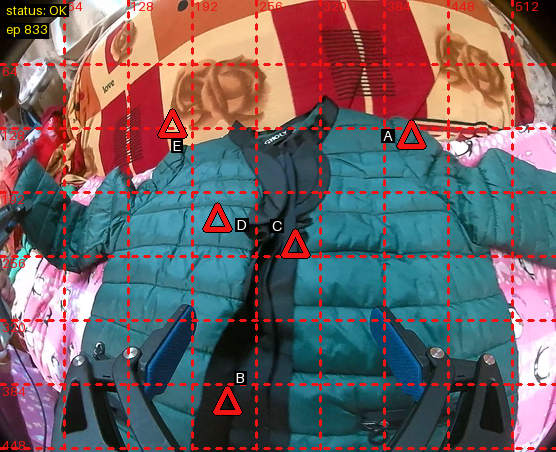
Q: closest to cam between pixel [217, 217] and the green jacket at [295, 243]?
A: the green jacket at [295, 243]
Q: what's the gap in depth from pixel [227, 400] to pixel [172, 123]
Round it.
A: around 23cm
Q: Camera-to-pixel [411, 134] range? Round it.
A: around 23cm
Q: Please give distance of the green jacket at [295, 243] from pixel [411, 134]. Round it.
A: around 23cm
